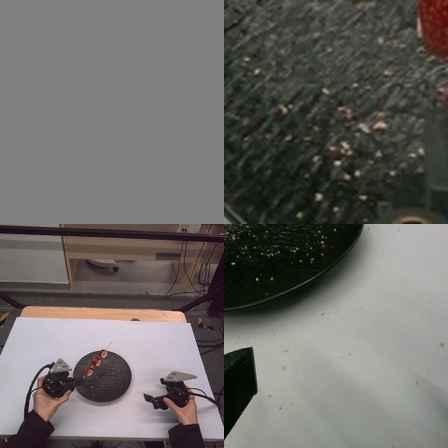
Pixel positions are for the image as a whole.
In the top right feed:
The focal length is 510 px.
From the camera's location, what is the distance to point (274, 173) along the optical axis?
0.164 m

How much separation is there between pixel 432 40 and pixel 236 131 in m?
0.092

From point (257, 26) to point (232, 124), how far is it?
0.045 m

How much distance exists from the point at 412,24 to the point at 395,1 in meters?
0.014

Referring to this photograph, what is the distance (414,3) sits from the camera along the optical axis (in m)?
0.215

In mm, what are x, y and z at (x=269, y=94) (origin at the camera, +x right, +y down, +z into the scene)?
(-22, -6, 184)

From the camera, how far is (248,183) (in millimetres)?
159

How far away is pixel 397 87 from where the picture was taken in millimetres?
192

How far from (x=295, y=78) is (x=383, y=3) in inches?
2.12

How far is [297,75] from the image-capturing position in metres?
0.191

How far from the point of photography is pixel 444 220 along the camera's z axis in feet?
0.234

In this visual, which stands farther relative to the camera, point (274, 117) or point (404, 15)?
point (404, 15)

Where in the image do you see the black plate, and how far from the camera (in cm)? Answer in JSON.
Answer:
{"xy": [274, 68], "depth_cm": 19.1}

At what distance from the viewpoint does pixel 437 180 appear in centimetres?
7.9

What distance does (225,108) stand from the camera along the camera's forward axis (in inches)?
6.91

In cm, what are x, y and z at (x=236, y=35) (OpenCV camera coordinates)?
(-3.5, -2.8, 19.5)
